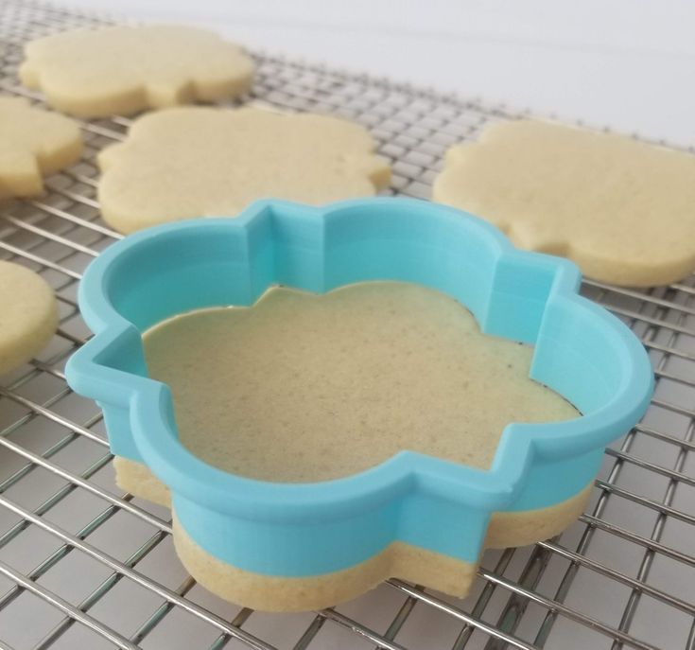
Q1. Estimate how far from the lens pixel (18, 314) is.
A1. 23.8 centimetres.

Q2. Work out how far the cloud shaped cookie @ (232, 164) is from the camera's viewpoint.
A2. 30.2 centimetres.

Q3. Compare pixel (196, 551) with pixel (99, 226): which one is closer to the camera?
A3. Pixel (196, 551).

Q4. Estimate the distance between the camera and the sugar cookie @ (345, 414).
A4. 22.0 centimetres.

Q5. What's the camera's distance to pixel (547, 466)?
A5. 19.7 centimetres.

